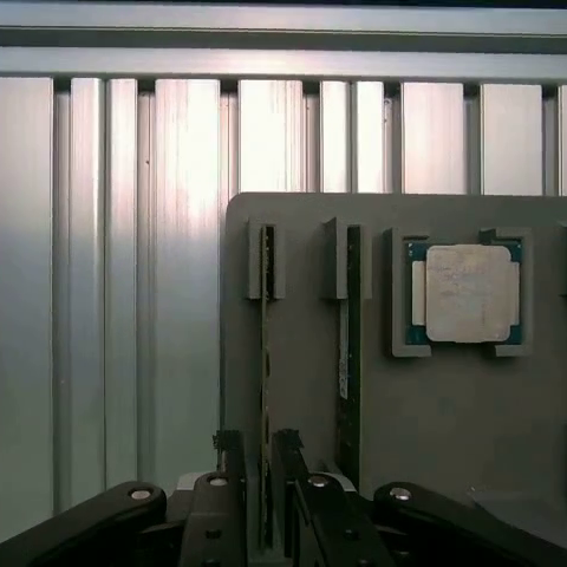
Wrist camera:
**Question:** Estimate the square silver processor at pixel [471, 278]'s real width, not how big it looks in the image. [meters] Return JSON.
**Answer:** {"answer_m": 0.043}

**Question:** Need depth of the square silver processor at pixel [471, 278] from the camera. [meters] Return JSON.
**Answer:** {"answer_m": 0.204}

